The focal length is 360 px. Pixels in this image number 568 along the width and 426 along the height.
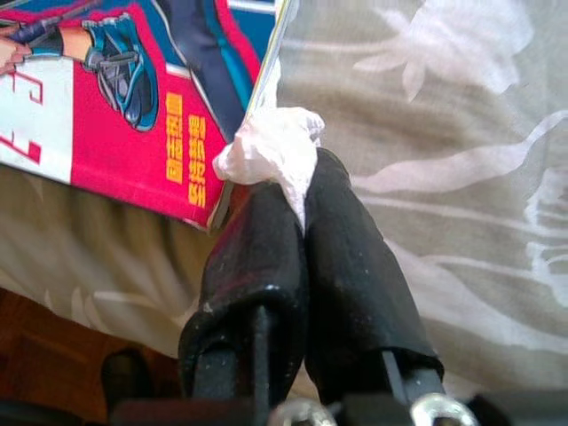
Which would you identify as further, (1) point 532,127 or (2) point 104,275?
(2) point 104,275

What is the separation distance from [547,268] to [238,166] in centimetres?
10.8

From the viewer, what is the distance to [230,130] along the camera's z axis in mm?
119

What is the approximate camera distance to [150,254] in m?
0.137

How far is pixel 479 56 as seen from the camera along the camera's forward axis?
0.120m

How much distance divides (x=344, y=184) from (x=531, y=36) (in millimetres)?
88

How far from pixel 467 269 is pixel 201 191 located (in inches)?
3.70

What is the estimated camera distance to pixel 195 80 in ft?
0.403

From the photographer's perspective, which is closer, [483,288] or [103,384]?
[483,288]

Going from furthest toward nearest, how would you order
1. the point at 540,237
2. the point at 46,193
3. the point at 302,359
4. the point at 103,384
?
the point at 103,384
the point at 46,193
the point at 540,237
the point at 302,359

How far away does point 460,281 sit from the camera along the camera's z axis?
0.393ft

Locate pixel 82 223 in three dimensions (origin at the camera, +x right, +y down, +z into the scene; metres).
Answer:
(-0.078, 0.006, 0.142)

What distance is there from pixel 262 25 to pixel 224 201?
0.209ft

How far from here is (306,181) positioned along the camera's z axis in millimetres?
88

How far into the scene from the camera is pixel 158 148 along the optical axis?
0.403 ft

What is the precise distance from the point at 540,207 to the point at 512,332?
43mm

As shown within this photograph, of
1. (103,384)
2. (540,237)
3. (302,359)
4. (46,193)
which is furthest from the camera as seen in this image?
(103,384)

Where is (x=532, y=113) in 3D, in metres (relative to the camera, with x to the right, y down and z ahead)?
(0.086, -0.032, 0.118)

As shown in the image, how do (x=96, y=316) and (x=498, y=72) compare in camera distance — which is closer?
(x=498, y=72)

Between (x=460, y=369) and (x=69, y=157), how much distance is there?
0.515 feet

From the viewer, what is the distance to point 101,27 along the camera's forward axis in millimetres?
127

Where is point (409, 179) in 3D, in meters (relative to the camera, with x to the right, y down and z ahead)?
(0.045, -0.010, 0.120)

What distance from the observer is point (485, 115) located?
11.9 cm
